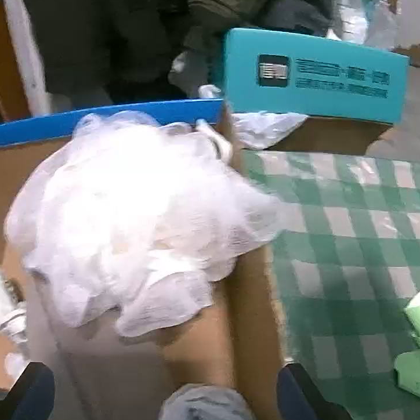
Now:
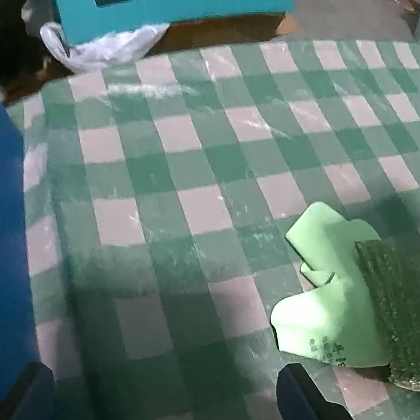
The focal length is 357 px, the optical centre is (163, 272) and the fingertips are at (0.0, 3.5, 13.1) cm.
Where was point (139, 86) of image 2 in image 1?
[312, 176]
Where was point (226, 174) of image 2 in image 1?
[370, 260]
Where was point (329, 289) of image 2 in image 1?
out of view
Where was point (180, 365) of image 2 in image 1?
[344, 387]
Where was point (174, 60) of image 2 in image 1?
[337, 161]
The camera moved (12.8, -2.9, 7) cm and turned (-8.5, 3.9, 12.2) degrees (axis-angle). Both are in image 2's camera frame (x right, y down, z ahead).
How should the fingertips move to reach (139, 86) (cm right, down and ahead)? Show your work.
In image 1: (312, 176)
Lens distortion: too large to triangulate
Depth by eye ~ 26.9 cm
Right of the camera ~ -2.0 cm
Down from the camera ~ -15.5 cm
Offset = (right, down, depth) - fingertips = (-2.0, -15.5, 26.9) - (0.0, 3.5, 13.1) = (-2.0, -19.0, 13.8) cm
Between the fingers? no
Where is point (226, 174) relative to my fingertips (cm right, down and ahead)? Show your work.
In image 1: (370, 260)
Lens distortion: too large to triangulate
Depth by eye ~ 24.6 cm
Right of the camera ~ 4.5 cm
Down from the camera ~ -7.0 cm
Offset = (right, down, depth) - fingertips = (4.5, -7.0, 24.6) - (0.0, 3.5, 13.1) = (4.5, -10.5, 11.5) cm
Between the fingers? no
